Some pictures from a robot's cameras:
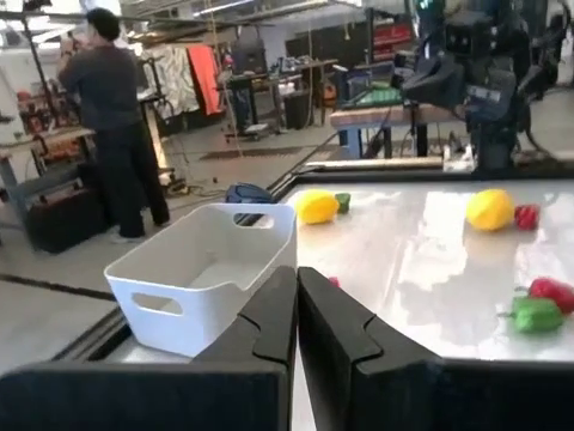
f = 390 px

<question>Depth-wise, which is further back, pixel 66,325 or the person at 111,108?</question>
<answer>person at 111,108</answer>
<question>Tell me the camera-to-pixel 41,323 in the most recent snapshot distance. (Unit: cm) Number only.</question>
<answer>198</answer>
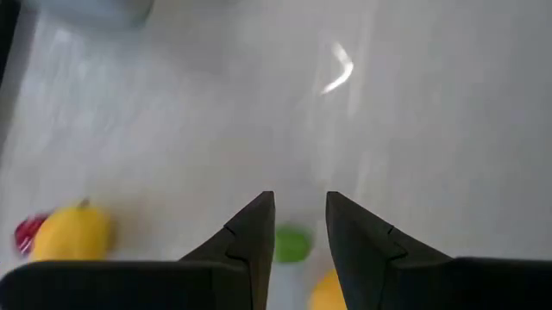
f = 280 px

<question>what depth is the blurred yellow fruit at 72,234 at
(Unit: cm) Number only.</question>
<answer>21</answer>
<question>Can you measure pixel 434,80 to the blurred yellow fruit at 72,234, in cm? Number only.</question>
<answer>31</answer>
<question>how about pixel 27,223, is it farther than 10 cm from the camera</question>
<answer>yes</answer>
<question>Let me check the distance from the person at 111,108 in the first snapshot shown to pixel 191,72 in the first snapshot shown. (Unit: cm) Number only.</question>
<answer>194</answer>
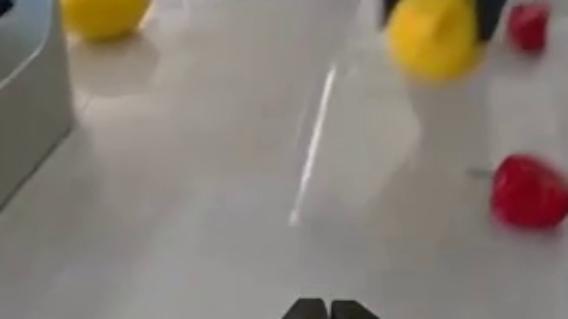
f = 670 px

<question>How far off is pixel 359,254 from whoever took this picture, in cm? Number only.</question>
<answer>28</answer>
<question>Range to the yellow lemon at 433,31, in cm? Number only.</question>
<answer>30</answer>
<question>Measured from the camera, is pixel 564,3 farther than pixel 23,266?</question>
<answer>yes</answer>
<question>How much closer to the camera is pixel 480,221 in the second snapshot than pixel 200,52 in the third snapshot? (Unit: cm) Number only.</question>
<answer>24</answer>
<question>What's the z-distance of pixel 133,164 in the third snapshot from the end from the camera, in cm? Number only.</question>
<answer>298</answer>
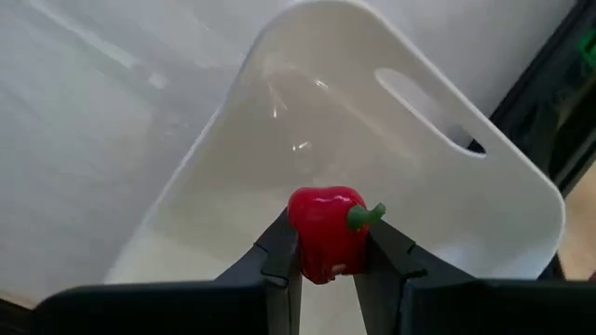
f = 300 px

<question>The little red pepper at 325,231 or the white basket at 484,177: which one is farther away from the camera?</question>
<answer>white basket</answer>
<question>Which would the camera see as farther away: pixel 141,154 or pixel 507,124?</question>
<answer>pixel 507,124</answer>
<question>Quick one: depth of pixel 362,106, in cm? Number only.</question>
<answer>17</answer>
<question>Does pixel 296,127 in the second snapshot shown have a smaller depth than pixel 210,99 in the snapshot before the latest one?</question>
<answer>yes</answer>
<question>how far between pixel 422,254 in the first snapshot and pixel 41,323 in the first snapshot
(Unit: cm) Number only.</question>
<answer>218</answer>
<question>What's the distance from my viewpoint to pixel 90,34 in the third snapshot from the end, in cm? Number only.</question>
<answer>25</answer>
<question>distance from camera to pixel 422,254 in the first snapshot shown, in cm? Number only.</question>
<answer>47</answer>
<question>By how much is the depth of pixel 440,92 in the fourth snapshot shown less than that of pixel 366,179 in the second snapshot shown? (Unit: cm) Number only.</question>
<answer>5</answer>
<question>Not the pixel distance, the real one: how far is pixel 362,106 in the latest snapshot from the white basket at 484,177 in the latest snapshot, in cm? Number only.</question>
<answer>9</answer>
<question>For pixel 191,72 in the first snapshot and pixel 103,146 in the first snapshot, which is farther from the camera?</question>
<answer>pixel 191,72 in the first snapshot</answer>
